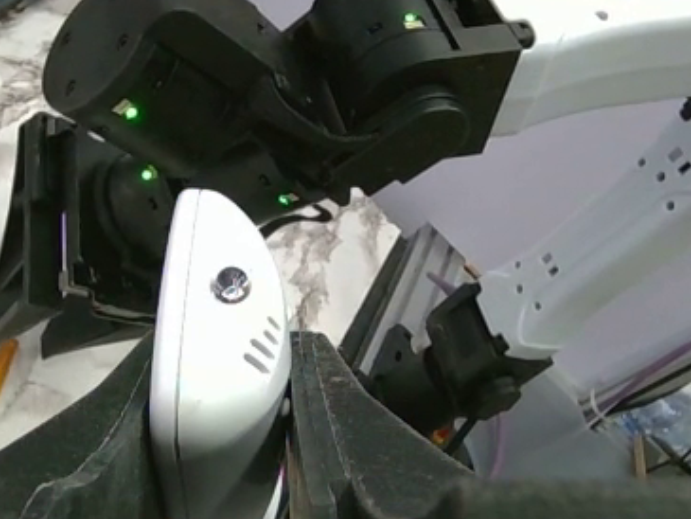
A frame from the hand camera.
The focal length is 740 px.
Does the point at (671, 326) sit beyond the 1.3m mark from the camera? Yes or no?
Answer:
No.
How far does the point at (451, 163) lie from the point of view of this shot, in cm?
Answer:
84.6cm, roughly.
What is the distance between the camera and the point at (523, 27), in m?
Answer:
I'd say 0.295m.
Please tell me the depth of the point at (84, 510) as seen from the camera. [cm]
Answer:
That's 6.6cm.
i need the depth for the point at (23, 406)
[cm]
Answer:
Its depth is about 40.7cm.
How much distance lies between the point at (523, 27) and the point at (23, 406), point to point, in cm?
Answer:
My estimate is 32.6cm.
